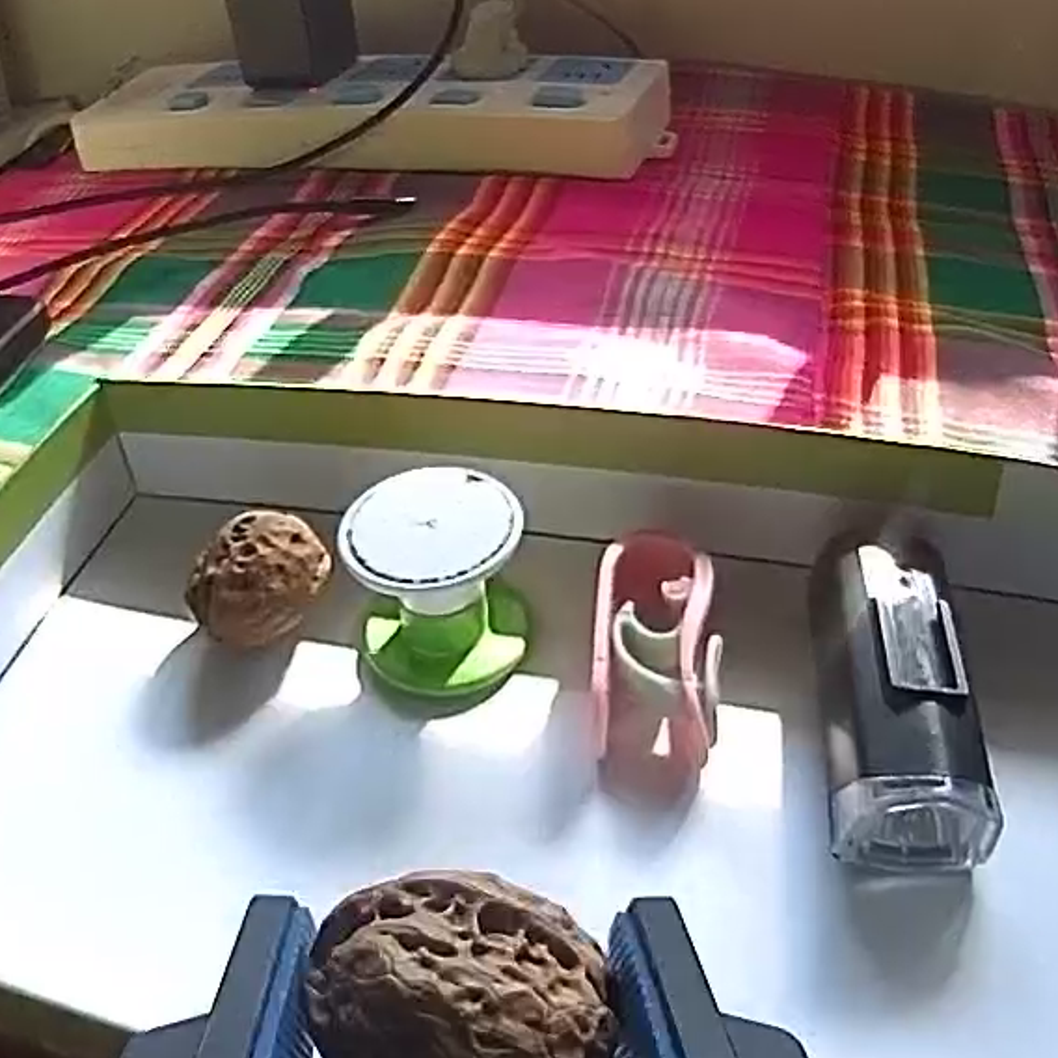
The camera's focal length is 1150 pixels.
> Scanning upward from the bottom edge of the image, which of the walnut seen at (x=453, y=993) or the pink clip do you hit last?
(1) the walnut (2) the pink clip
(2) the pink clip
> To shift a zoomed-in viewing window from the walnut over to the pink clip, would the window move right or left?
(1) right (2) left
(1) right
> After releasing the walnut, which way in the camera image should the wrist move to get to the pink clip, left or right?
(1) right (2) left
(1) right
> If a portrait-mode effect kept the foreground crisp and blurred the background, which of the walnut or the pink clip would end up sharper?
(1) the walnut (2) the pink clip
(1) the walnut
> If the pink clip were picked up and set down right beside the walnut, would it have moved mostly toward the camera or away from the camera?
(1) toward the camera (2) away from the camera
(1) toward the camera
